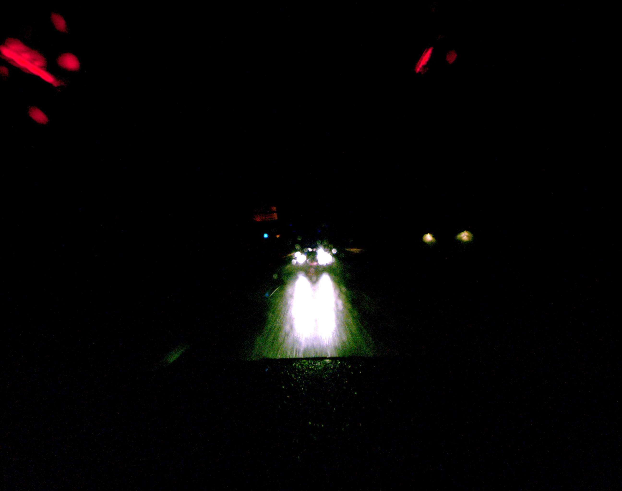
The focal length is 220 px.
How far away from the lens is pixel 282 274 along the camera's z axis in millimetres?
13519

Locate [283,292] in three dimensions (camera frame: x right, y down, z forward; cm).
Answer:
(-107, 163, 808)

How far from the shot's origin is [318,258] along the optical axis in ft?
45.1

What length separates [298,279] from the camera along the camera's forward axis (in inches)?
442

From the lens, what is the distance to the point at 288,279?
11.3 meters

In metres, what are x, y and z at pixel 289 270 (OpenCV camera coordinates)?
(-1.64, 1.61, 15.68)

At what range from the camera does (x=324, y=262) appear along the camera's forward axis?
48.0 ft

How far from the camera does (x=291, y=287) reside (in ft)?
29.7

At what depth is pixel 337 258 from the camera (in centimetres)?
2650

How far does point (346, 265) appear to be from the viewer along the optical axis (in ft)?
58.2

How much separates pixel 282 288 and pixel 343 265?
969 centimetres

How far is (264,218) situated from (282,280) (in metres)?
7.15

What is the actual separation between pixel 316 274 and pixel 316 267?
12.0ft

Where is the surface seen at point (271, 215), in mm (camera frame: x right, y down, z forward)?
(-3144, -2470, 16762)

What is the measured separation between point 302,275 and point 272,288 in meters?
4.40

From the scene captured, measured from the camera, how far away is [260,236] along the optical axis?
175 feet
